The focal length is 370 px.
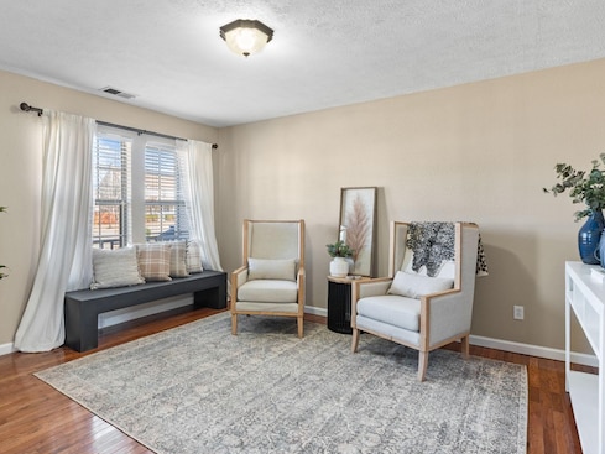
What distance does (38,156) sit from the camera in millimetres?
3157

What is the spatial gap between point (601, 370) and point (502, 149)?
2.42m

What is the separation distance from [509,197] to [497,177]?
0.20 m

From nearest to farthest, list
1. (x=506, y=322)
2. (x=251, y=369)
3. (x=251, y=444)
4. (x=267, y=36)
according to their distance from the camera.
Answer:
1. (x=251, y=444)
2. (x=267, y=36)
3. (x=251, y=369)
4. (x=506, y=322)

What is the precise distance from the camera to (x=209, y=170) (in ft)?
15.8

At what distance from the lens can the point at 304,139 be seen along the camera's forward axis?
4.41 metres

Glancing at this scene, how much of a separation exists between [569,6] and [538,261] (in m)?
1.86

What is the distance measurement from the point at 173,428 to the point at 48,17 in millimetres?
2534

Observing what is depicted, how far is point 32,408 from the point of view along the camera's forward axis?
7.01ft

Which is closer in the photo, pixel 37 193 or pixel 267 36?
pixel 267 36

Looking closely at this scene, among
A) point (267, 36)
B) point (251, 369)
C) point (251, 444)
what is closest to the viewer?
point (251, 444)

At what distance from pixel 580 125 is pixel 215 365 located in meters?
3.41

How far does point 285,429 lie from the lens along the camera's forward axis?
203 cm

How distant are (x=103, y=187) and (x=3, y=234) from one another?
41.6 inches

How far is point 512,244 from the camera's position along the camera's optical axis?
330 centimetres

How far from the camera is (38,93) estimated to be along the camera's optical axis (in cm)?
314

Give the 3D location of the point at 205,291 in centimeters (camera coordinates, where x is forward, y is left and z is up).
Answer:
(455, 122, -81)

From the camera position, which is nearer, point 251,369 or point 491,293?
point 251,369

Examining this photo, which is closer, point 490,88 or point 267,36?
point 267,36

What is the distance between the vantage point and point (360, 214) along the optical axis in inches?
158

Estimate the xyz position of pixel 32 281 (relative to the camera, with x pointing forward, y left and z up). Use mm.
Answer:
(3117, 2408, -486)

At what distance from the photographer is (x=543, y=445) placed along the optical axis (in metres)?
1.98

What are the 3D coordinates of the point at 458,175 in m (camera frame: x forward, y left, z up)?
(3.53, -1.42, 0.48)
